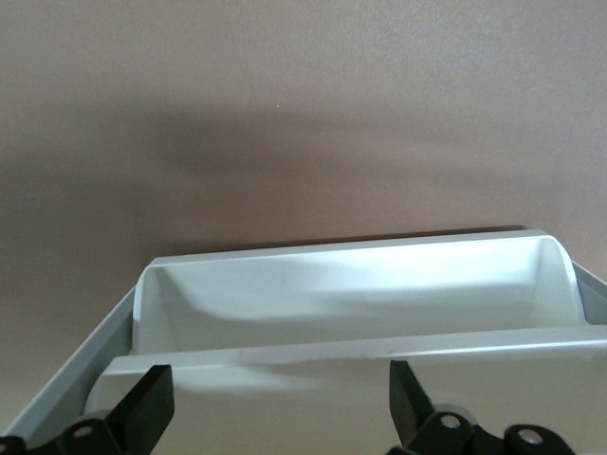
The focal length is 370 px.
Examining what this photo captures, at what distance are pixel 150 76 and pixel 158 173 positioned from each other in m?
0.06

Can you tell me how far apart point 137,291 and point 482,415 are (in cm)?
20.1

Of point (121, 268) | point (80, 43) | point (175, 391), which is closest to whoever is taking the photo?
point (175, 391)

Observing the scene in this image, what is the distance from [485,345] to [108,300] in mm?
246

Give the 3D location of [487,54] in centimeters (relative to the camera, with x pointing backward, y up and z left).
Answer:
(-20.0, 9.7, -9.9)

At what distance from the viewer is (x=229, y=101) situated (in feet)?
0.69

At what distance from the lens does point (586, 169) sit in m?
0.23

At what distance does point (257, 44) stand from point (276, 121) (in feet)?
0.14

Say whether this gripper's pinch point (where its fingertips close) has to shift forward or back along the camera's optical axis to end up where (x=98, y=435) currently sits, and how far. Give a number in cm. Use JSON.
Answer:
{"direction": "back", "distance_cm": 6.3}

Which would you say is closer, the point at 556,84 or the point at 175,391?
the point at 175,391

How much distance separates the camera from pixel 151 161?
22.5cm

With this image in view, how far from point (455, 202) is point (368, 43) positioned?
110mm

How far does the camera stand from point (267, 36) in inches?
7.77

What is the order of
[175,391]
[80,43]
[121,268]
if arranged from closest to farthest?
[175,391] → [80,43] → [121,268]

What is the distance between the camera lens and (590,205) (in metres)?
0.23

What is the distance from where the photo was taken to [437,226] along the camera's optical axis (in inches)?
9.46

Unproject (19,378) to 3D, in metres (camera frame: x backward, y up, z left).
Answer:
(-0.295, -0.119, 0.232)

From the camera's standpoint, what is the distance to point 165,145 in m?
0.22

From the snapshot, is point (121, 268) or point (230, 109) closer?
point (230, 109)

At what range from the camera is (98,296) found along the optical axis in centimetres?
26.4

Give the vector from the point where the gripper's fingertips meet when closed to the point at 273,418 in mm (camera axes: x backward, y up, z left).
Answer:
(-19, -31, 6)

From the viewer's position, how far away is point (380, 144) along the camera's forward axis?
0.22 m

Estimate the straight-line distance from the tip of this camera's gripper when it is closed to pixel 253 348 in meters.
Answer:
0.02

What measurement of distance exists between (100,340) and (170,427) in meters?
0.06

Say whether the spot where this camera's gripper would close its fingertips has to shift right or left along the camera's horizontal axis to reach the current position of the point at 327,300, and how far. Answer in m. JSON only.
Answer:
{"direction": "right", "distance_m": 0.024}

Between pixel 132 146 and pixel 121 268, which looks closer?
pixel 132 146

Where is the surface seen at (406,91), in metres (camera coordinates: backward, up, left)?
(-0.208, 0.080, -0.057)
